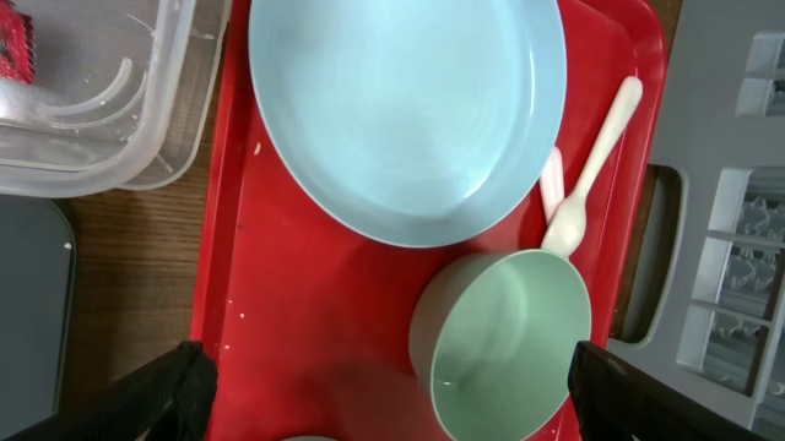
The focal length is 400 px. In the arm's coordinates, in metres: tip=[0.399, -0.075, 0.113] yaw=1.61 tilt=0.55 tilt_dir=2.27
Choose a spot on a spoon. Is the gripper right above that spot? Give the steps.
Spoon: at (566, 232)
Going straight down, the gripper lands at: (287, 258)
Error right in the image ≈ 0.185 m
Error up in the image ≈ 0.004 m
Image right, in the arm's axes = (cos(yaw), sin(yaw)) = (cos(1.61), sin(1.61)) = (-0.039, 0.999)
Image up, in the arm's axes = (-sin(yaw), cos(yaw)) = (-0.999, -0.039)
Move = error right * image right + error up * image up = 0.185 * (-0.039, 0.999) + 0.004 * (-0.999, -0.039) = (-0.011, 0.185) m
Goal = tip + move = (0.399, -0.075) + (-0.011, 0.185) = (0.388, 0.110) m
Length of the move = sqrt((-0.011)^2 + 0.185^2) = 0.185 m
Lined up (within 0.02 m)? 0.185 >= 0.02, so no
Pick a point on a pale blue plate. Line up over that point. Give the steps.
Pale blue plate: at (410, 87)
Going straight down, the gripper lands at: (287, 258)
Error right in the image ≈ 0.068 m
Error up in the image ≈ 0.089 m
Image right, in the arm's axes = (cos(yaw), sin(yaw)) = (cos(1.61), sin(1.61)) = (-0.039, 0.999)
Image up, in the arm's axes = (-sin(yaw), cos(yaw)) = (-0.999, -0.039)
Move = error right * image right + error up * image up = 0.068 * (-0.039, 0.999) + 0.089 * (-0.999, -0.039) = (-0.092, 0.064) m
Goal = tip + move = (0.399, -0.075) + (-0.092, 0.064) = (0.307, -0.011) m
Length of the move = sqrt((-0.092)^2 + 0.064^2) = 0.112 m
Lined up to begin with (within 0.02 m)? 0.112 >= 0.02, so no
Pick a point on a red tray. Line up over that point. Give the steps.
Red tray: at (309, 289)
Going straight down, the gripper lands at: (287, 258)
Error right in the image ≈ 0.011 m
Error up in the image ≈ -0.018 m
Image right, in the arm's axes = (cos(yaw), sin(yaw)) = (cos(1.61), sin(1.61)) = (-0.039, 0.999)
Image up, in the arm's axes = (-sin(yaw), cos(yaw)) = (-0.999, -0.039)
Move = error right * image right + error up * image up = 0.011 * (-0.039, 0.999) + (-0.018) * (-0.999, -0.039) = (0.018, 0.012) m
Goal = tip + move = (0.399, -0.075) + (0.018, 0.012) = (0.417, -0.063) m
Length of the move = sqrt(0.018^2 + 0.012^2) = 0.022 m
Lined up to begin with (within 0.02 m)? 0.022 >= 0.02, so no
